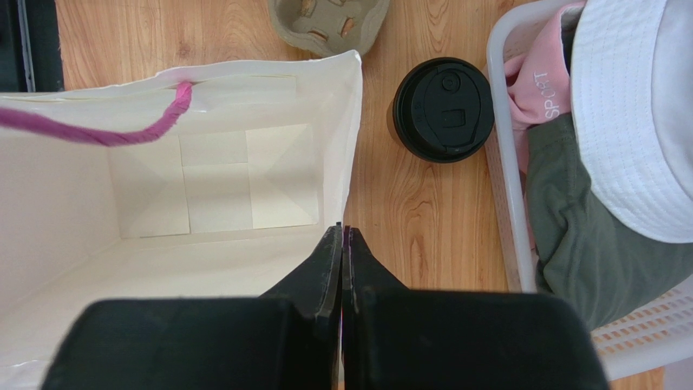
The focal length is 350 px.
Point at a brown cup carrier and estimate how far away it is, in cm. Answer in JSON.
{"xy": [328, 27], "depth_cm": 36.6}
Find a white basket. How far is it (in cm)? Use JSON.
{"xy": [646, 342], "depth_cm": 34.6}
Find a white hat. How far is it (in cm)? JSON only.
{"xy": [631, 64], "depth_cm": 25.5}
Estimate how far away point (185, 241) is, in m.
0.351
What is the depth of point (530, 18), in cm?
28.3
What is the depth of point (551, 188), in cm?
28.2
